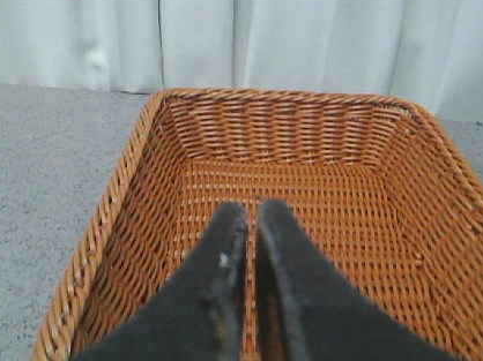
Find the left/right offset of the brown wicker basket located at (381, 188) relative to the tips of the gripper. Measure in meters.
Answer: About 0.113 meters to the right, I think.
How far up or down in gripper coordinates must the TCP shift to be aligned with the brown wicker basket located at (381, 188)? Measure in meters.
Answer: Go 0.155 meters down.
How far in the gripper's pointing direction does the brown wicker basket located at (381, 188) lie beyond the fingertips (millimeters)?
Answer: About 317 millimeters along the axis.
